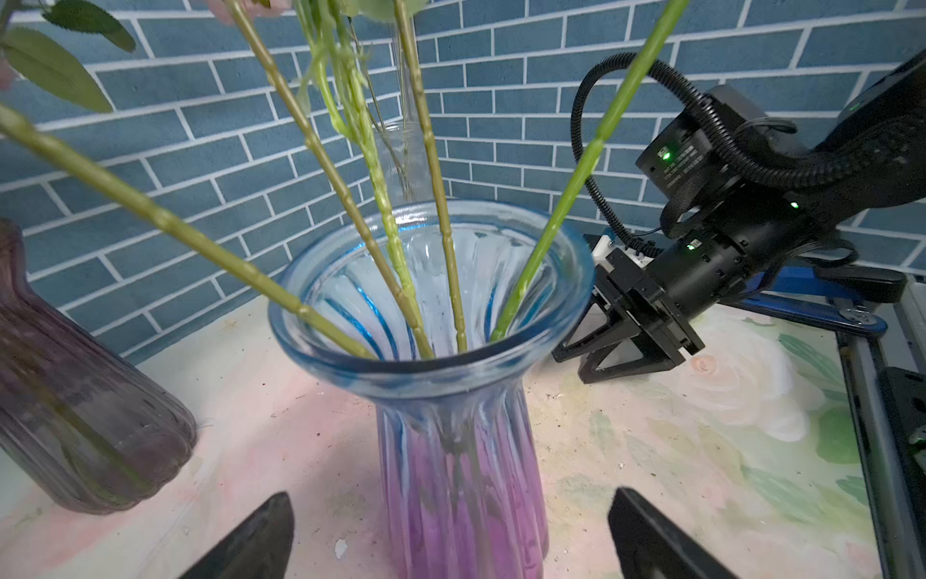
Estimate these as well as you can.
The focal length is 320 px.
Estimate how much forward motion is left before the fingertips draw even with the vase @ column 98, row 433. 12.7 cm
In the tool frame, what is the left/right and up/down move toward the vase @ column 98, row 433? 28.4 cm to the left and 11.0 cm down
